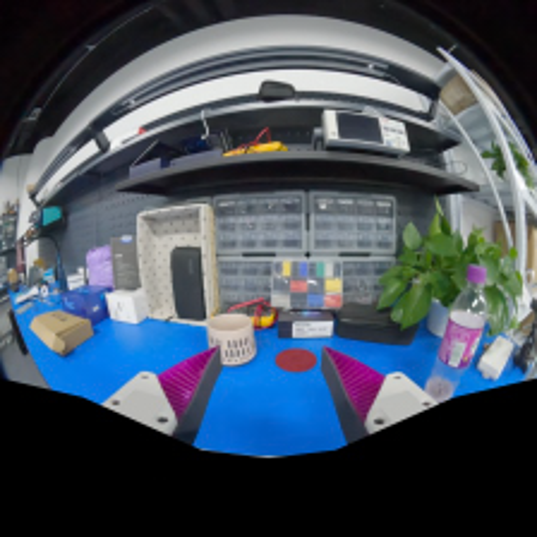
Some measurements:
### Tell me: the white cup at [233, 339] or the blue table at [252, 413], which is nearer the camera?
the blue table

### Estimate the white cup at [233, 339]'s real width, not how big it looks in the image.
90 millimeters

